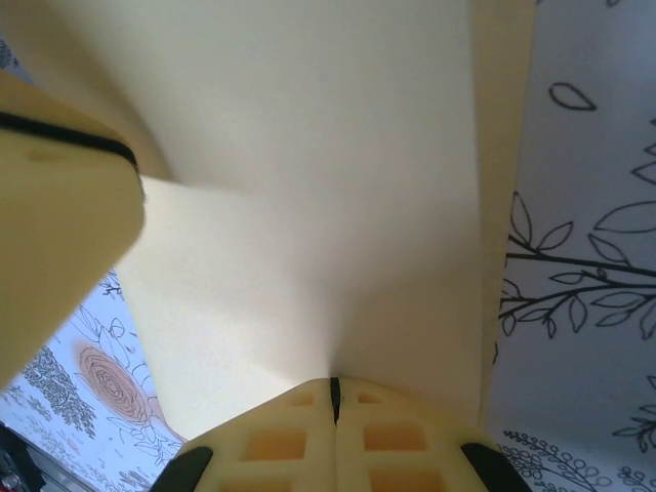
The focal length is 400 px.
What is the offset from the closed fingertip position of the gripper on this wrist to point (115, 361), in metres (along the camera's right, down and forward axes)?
(-0.081, 0.007, 0.053)

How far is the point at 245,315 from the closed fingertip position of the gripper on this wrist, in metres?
0.029

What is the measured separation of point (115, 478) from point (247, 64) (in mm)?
233

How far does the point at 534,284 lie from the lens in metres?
0.062

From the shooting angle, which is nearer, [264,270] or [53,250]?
[53,250]

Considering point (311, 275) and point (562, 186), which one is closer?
point (562, 186)

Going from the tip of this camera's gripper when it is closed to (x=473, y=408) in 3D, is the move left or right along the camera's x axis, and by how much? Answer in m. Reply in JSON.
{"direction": "right", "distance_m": 0.026}

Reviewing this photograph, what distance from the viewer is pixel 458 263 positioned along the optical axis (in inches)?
2.58

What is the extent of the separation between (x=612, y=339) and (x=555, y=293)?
0.011 meters

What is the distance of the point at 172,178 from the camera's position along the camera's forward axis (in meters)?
0.086

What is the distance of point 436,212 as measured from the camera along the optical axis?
0.208 ft

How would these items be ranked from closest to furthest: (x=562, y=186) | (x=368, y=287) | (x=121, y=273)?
(x=562, y=186) → (x=368, y=287) → (x=121, y=273)

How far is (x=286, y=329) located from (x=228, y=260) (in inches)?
0.80

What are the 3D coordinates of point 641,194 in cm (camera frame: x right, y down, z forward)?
(3.9, -0.7, 5.0)

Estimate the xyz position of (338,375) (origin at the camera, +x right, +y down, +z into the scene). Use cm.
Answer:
(0.2, 2.9, 9.0)

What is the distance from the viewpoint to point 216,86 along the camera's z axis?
7.2cm

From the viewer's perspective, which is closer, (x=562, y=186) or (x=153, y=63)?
(x=562, y=186)

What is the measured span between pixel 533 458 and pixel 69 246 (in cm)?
8.9

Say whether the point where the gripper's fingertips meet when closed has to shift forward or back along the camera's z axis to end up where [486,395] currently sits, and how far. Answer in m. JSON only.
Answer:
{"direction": "back", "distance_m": 0.018}

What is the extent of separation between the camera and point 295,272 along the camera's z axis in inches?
3.24

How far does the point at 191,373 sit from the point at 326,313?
58mm

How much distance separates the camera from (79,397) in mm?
182

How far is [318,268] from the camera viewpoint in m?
0.079

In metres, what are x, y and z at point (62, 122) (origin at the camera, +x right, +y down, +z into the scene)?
(-0.046, -0.021, 0.068)

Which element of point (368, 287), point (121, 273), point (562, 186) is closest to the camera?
point (562, 186)

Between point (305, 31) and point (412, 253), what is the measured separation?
0.128 ft

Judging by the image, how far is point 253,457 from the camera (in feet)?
0.213
